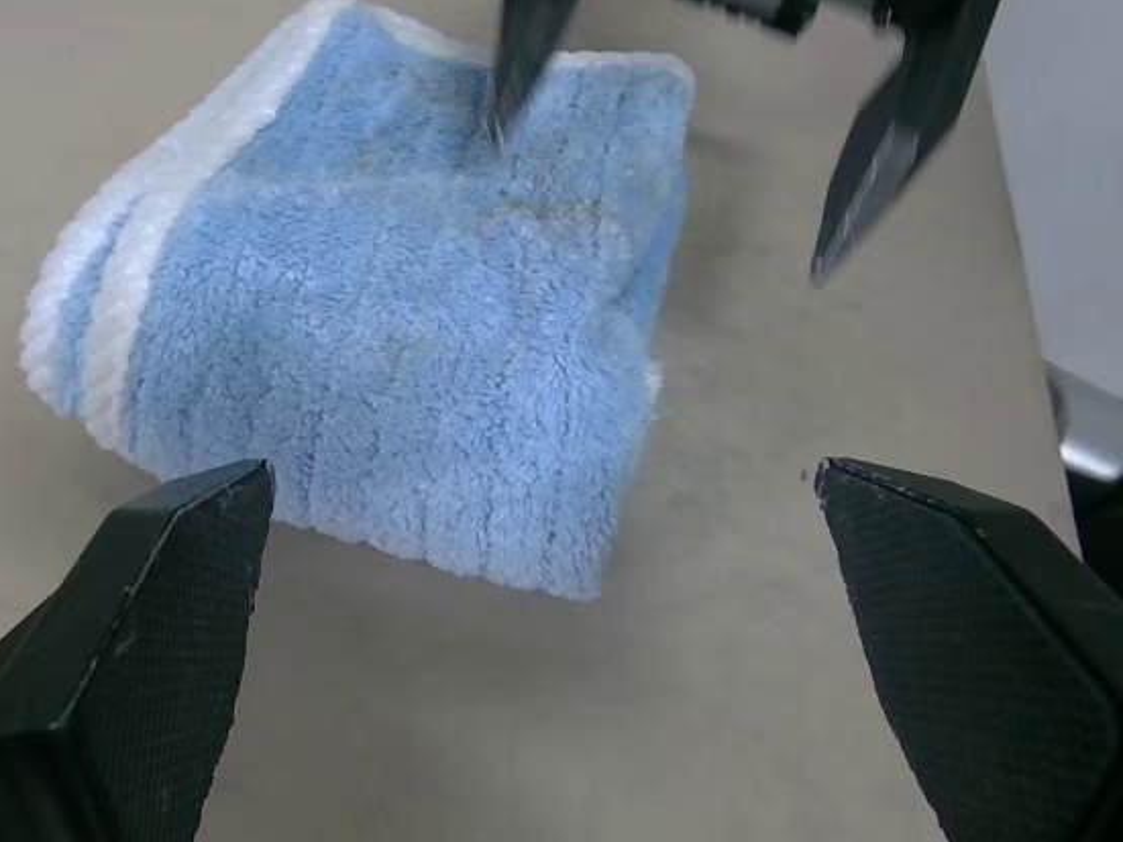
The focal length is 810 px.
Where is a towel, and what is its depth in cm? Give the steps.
Pixel: (363, 298)
Edge pixels: (71, 224), (650, 332)
Apparent size = √((650 − 71)² + (332 − 224)²) = 589 px
Physical size ≈ 11.3 cm
Depth = focal length × physical size / apparent size = 810 × 11.3 / 589 = 15.5 cm
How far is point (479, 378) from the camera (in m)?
0.142
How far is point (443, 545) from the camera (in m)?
0.143
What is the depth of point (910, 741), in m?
0.082
